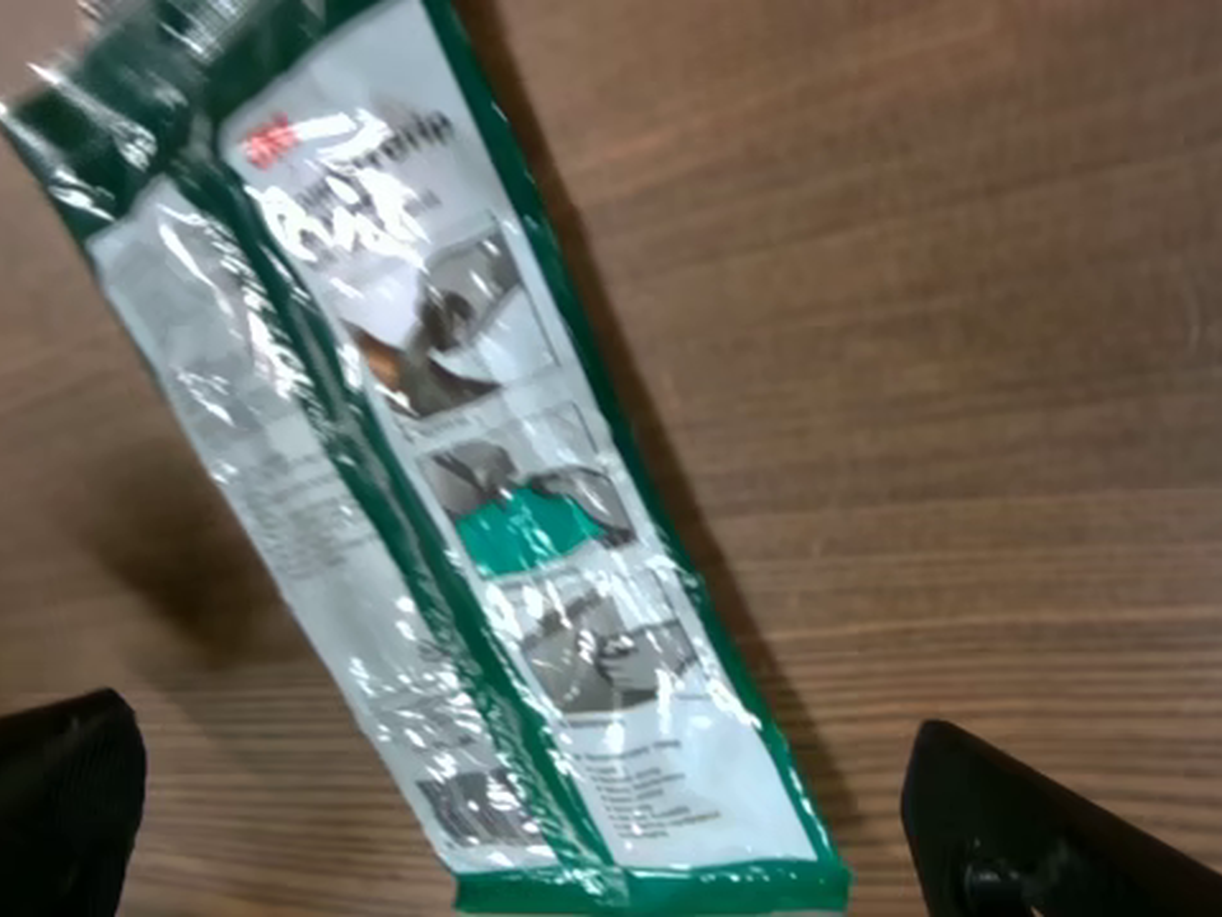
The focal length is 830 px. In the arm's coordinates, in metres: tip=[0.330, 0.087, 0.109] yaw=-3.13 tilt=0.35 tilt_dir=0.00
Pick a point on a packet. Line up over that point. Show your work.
Packet: at (263, 143)
Spot straight below the gripper: (700, 404)
Gap right in the image ≈ -0.107 m
Gap up in the image ≈ 0.058 m
Image right, in the arm's axes = (cos(yaw), sin(yaw)) = (cos(-3.13), sin(-3.13)) = (-1.000, -0.012)
Image up, in the arm's axes = (-sin(yaw), cos(yaw)) = (0.012, -1.000)
Move = gap right × image right + gap up × image up = -0.107 × (-1.000, -0.012) + 0.058 × (0.012, -1.000) = (0.108, -0.057) m
Target = tip + move = (0.330, 0.087) + (0.108, -0.057) = (0.438, 0.030) m
Distance to move = √(0.108² + (-0.057)²) = 0.122 m
Lined up already (within 0.02 m)? 0.122 ≥ 0.02, so no
